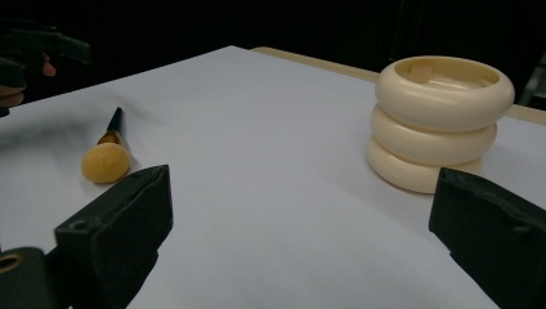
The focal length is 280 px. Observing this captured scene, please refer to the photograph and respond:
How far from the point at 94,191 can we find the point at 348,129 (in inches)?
11.57

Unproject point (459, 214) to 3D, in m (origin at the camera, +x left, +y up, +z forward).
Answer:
(-0.053, -0.017, 0.079)

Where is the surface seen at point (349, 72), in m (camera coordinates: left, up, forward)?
(-0.153, 0.163, 0.556)

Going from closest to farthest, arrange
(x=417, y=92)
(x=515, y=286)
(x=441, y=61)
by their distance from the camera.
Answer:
1. (x=515, y=286)
2. (x=417, y=92)
3. (x=441, y=61)

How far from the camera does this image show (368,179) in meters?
0.272

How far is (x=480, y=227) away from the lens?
0.236 ft

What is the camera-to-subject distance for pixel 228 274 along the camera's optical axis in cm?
20.1

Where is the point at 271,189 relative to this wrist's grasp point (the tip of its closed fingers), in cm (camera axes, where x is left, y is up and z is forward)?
(1.0, -2.8, 15.8)

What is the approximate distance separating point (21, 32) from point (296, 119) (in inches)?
13.34

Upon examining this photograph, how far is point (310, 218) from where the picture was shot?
0.779 ft

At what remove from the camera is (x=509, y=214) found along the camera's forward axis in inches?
2.52

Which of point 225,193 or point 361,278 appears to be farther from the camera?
point 225,193

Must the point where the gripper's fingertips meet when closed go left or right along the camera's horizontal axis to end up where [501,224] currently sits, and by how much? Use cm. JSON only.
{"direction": "right", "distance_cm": 4.6}

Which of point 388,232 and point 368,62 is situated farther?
point 368,62

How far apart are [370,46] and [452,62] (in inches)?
48.59

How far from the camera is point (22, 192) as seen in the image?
0.295 m

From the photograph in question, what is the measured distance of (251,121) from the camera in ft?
1.261

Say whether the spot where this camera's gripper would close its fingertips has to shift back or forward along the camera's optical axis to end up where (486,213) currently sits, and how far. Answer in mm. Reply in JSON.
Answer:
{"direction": "back", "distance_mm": 42}

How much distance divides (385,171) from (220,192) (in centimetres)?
15.7

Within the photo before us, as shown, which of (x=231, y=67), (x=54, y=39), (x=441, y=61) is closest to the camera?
(x=441, y=61)

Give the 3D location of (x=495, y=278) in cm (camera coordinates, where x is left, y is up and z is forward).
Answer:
(-5.5, -3.1, 6.9)

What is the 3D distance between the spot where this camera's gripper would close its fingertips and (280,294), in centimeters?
11.4

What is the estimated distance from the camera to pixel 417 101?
0.209 m

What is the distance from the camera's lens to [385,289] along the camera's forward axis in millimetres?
184

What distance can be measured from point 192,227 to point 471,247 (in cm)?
20.9

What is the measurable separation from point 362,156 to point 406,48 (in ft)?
5.401

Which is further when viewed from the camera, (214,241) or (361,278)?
(214,241)
